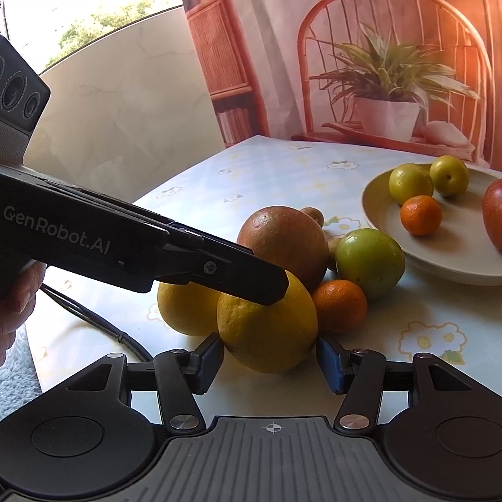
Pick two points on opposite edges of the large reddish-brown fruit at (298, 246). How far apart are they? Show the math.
Physical size: about 6.0 cm
Edges: (251, 215), (326, 265)
Size in pixels = sqrt((326 - 251)^2 + (265 - 215)^2) = 90 px
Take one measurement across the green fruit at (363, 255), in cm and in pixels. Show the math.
Physical size: about 4.6 cm
Edges: (342, 239), (398, 282)
Size in pixels = sqrt((398 - 342)^2 + (282 - 239)^2) = 71 px
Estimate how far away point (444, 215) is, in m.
0.242
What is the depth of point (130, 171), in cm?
94.4
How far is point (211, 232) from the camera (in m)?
0.314
